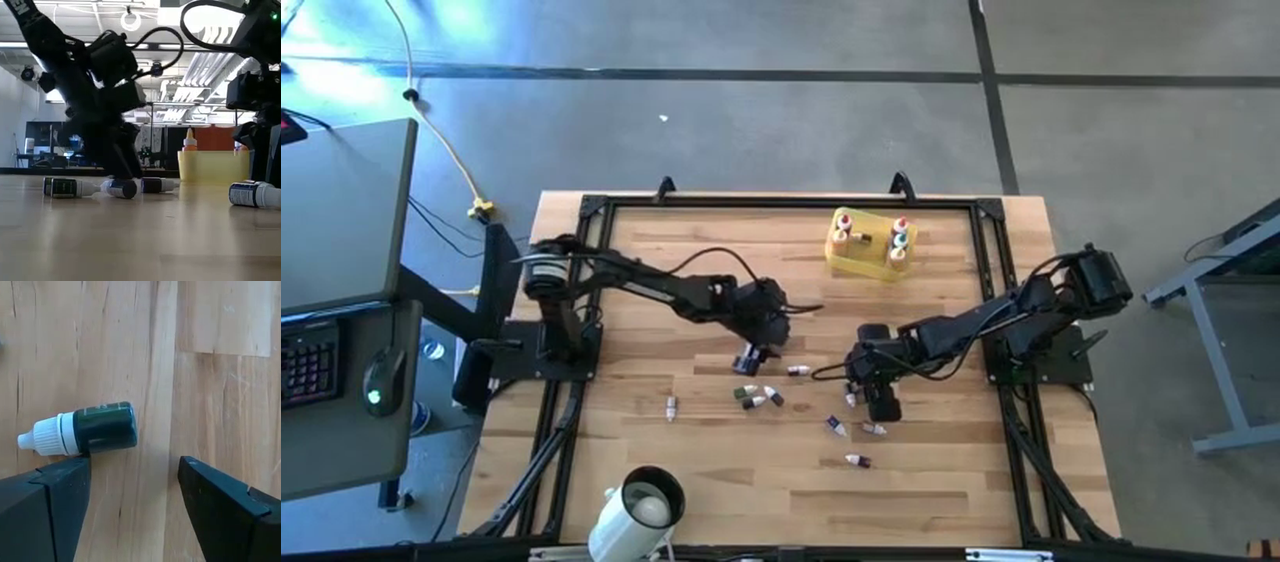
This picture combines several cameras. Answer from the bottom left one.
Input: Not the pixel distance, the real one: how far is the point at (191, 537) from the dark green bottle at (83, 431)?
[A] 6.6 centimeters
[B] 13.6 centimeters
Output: A
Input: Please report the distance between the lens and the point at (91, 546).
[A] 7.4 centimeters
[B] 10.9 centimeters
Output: B
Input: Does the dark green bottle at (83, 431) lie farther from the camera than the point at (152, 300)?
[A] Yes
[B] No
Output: B
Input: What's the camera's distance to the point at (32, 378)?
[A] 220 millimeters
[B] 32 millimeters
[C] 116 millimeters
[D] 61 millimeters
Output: C
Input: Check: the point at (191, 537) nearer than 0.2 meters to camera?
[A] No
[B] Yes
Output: B
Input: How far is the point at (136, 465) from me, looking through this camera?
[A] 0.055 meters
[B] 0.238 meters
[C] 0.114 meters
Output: C
